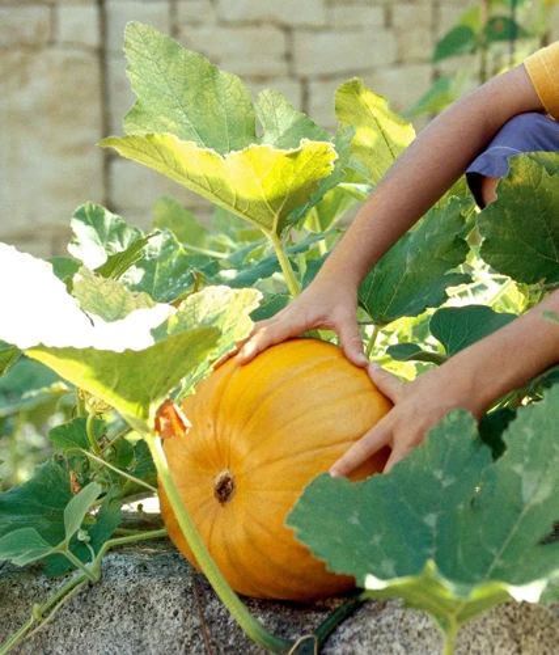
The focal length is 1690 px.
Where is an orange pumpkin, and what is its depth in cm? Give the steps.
Location: (267, 460)
Endpoints: (233, 588), (309, 339)
Size in the image = sqrt((309 - 233)^2 + (588 - 339)^2) = 260 px
Physical size: about 26.7 cm
Depth = focal length * physical size / size in the image = 1690 * 26.7 / 260 = 173.6 cm
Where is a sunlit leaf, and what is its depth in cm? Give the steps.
Location: (418, 266)
Endpoints: (372, 318), (469, 203)
Size in the image = sqrt((469 - 372)^2 + (318 - 203)^2) = 150 px
Physical size: about 17.1 cm
Depth = focal length * physical size / size in the image = 1690 * 17.1 / 150 = 192.7 cm
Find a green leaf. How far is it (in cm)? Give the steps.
Location: (237, 173)
Endpoints: (101, 144), (316, 186)
Size in the image = sqrt((316 - 101)^2 + (186 - 144)^2) = 219 px
Physical size: about 24.1 cm
Depth = focal length * physical size / size in the image = 1690 * 24.1 / 219 = 186.0 cm
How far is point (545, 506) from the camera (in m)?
1.452
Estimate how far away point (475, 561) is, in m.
1.446
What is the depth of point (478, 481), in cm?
151.2
